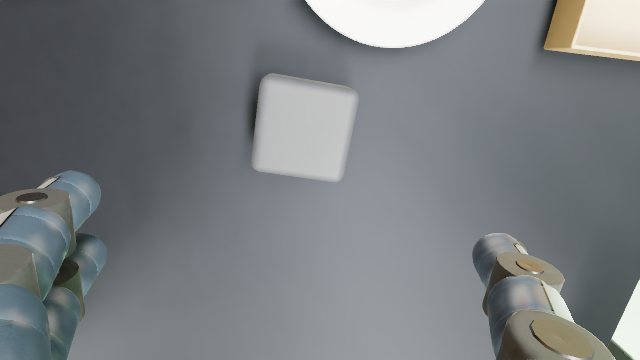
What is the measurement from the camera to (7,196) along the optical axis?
9.1cm

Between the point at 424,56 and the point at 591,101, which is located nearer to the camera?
the point at 424,56

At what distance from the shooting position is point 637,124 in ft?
1.118

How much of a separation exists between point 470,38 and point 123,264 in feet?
1.317

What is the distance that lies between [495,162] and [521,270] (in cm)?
27.2

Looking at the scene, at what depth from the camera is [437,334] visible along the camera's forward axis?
0.414 m

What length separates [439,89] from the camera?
32.0cm

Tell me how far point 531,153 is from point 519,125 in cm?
3.3

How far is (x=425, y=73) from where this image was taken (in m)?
0.315

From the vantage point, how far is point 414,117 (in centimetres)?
32.7

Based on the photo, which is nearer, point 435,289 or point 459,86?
point 459,86

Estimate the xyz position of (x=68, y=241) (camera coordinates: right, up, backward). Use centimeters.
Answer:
(-6.4, -1.6, -9.0)

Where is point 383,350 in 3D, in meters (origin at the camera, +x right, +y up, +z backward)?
(0.076, -0.204, -0.418)

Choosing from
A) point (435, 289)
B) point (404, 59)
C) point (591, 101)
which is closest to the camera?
point (404, 59)

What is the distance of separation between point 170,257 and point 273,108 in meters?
0.202

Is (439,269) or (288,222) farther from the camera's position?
(439,269)

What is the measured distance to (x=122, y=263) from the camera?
1.187ft

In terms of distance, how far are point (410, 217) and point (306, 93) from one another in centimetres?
17.4

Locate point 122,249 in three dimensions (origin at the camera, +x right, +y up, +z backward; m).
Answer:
(-0.202, -0.071, -0.357)

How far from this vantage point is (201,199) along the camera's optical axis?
34.3 cm

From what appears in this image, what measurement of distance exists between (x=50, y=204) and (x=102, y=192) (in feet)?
0.930

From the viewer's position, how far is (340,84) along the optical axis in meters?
0.314

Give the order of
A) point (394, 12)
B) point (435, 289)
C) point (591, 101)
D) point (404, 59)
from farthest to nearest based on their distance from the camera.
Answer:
point (435, 289)
point (591, 101)
point (404, 59)
point (394, 12)
